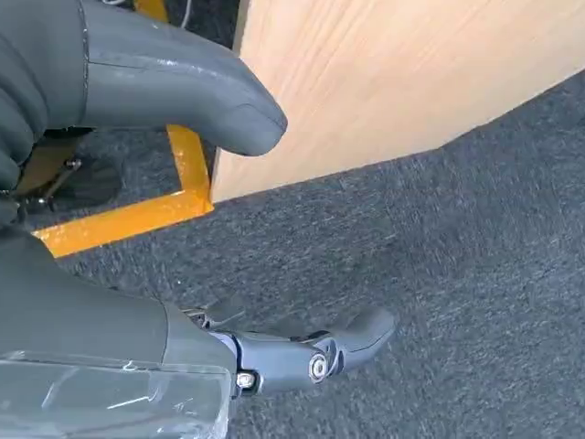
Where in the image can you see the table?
(412, 74)

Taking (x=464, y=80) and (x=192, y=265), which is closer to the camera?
(x=464, y=80)

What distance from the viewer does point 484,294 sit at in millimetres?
932

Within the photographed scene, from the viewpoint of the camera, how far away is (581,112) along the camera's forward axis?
106.8cm

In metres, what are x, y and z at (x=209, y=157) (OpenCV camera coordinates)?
(-0.179, -0.133, 0.853)

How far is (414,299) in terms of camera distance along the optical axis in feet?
2.938

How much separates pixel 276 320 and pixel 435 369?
1.239 ft

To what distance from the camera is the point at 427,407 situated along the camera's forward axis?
86.4 centimetres

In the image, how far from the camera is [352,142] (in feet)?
2.208

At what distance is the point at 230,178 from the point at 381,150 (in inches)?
12.48

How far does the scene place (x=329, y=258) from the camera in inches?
34.29

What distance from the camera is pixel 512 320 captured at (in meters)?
0.938

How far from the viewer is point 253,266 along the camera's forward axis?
837mm

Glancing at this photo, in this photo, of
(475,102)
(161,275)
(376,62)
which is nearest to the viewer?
(376,62)

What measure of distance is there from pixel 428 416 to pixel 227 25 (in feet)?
3.210

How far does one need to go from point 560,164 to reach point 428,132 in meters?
0.515

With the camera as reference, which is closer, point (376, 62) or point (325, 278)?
point (376, 62)

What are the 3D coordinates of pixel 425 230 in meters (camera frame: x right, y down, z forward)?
(0.310, 0.027, 0.925)
